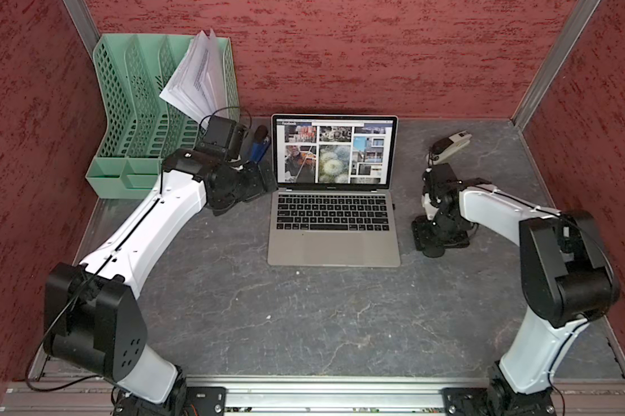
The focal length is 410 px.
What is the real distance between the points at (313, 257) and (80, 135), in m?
0.646
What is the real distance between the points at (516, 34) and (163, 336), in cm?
109.5
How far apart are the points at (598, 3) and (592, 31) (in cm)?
6.3
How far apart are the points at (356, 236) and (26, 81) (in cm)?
77.5
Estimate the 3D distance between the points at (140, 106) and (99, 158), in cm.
17.4
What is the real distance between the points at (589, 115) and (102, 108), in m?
1.211
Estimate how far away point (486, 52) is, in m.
1.089
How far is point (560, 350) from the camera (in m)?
0.572
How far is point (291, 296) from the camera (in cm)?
89.3
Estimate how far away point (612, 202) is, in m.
0.896
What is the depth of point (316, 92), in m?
1.194
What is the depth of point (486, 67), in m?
1.129
